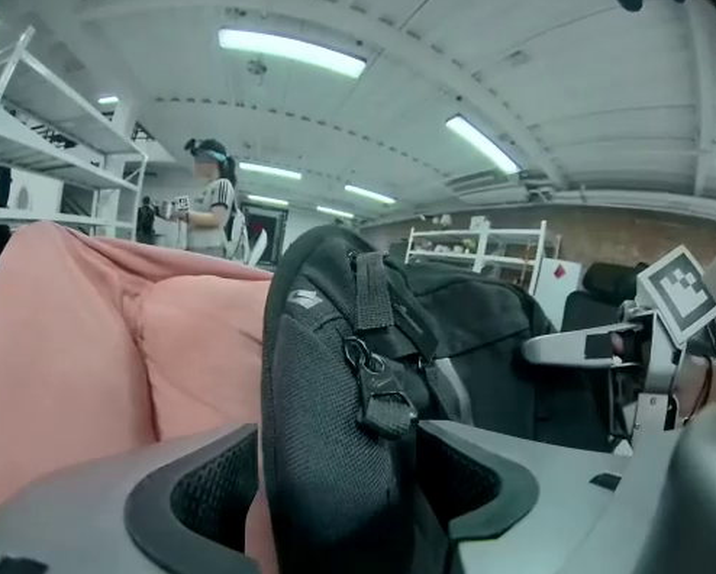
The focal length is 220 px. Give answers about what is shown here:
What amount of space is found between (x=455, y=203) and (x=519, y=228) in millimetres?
1560

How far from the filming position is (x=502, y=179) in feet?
10.134

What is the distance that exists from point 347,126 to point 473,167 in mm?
2151

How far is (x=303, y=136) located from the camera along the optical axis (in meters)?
3.375

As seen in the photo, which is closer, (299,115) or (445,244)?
(299,115)

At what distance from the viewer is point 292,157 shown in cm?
416.1

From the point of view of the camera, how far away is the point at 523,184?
9.605 feet

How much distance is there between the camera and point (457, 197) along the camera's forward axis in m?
4.330

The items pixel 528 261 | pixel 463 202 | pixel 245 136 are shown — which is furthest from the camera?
pixel 463 202

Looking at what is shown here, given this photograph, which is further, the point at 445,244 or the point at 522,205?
the point at 445,244

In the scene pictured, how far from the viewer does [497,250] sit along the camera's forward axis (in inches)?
145.41

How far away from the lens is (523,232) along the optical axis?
2.814 m

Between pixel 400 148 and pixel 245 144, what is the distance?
286.1 cm

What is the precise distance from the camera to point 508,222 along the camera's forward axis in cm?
363.7

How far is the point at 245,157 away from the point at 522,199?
540.0 cm

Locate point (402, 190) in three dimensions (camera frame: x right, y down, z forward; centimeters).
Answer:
(104.9, -227.3, 504.7)

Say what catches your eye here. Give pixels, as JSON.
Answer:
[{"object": "backpack", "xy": [332, 384]}]

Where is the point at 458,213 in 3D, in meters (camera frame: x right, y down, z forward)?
(2.162, -1.600, 4.540)
